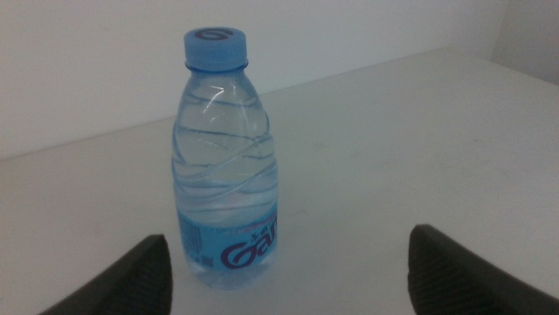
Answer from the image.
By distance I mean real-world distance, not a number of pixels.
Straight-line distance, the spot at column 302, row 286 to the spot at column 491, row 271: 21.2 cm.
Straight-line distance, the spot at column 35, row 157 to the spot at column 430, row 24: 58.3 cm.
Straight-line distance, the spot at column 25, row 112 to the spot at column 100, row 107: 6.9 cm.
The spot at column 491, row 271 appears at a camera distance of 8.9 cm.
